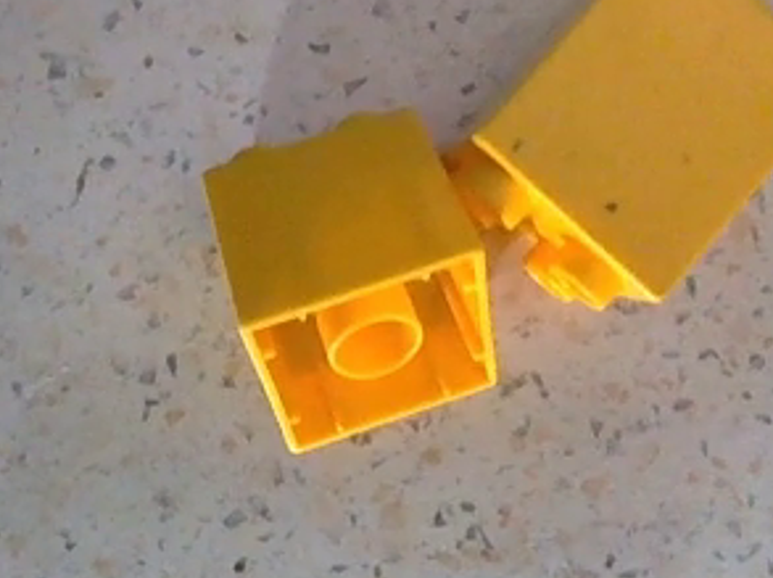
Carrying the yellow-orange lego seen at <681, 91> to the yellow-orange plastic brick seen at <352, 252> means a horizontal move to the left in the frame.
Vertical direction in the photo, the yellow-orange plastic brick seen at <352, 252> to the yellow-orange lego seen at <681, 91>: up.
